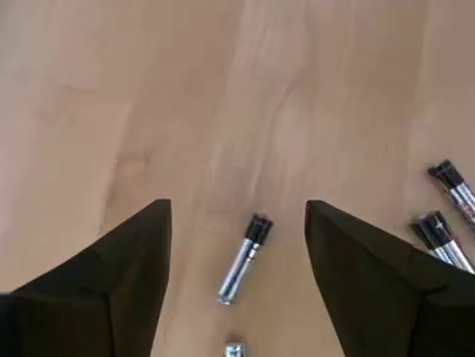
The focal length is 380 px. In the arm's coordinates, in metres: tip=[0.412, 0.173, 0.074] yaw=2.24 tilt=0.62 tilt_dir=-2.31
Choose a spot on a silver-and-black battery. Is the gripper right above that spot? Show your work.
Silver-and-black battery: at (259, 227)
Where the gripper would land: (252, 228)
Error right in the image: about 0.003 m
Error up in the image: about 0.001 m
Image right, in the arm's axes = (cos(yaw), sin(yaw)) = (cos(2.24), sin(2.24)) = (-0.620, 0.784)
Image up, in the arm's axes = (-sin(yaw), cos(yaw)) = (-0.784, -0.620)
Move = error right * image right + error up * image up = 0.003 * (-0.620, 0.784) + 0.001 * (-0.784, -0.620) = (-0.003, 0.002) m
New position = tip + move = (0.412, 0.173) + (-0.003, 0.002) = (0.409, 0.175) m
Distance to move = sqrt((-0.003)^2 + 0.002^2) = 0.004 m
Lined up (within 0.02 m)? 0.004 < 0.02, so yes
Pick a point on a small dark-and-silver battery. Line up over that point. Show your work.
Small dark-and-silver battery: at (445, 173)
Where the gripper would land: (252, 228)
Error right in the image: about 0.087 m
Error up in the image: about 0.023 m
Image right, in the arm's axes = (cos(yaw), sin(yaw)) = (cos(2.24), sin(2.24)) = (-0.620, 0.784)
Image up, in the arm's axes = (-sin(yaw), cos(yaw)) = (-0.784, -0.620)
Move = error right * image right + error up * image up = 0.087 * (-0.620, 0.784) + 0.023 * (-0.784, -0.620) = (-0.072, 0.054) m
New position = tip + move = (0.412, 0.173) + (-0.072, 0.054) = (0.340, 0.227) m
Distance to move = sqrt((-0.072)^2 + 0.054^2) = 0.090 m
Lined up before the move (within 0.02 m)? 0.090 >= 0.02, so no
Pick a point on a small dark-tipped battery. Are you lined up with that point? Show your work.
Small dark-tipped battery: at (428, 226)
Where the gripper would land: (252, 228)
Error right in the image: about 0.076 m
Error up in the image: about 0.000 m
Image right, in the arm's axes = (cos(yaw), sin(yaw)) = (cos(2.24), sin(2.24)) = (-0.620, 0.784)
Image up, in the arm's axes = (-sin(yaw), cos(yaw)) = (-0.784, -0.620)
Move = error right * image right + error up * image up = 0.076 * (-0.620, 0.784) + 0.000 * (-0.784, -0.620) = (-0.047, 0.060) m
New position = tip + move = (0.412, 0.173) + (-0.047, 0.060) = (0.365, 0.233) m
Distance to move = sqrt((-0.047)^2 + 0.060^2) = 0.076 m
Lined up (within 0.02 m)? 0.076 >= 0.02, so no
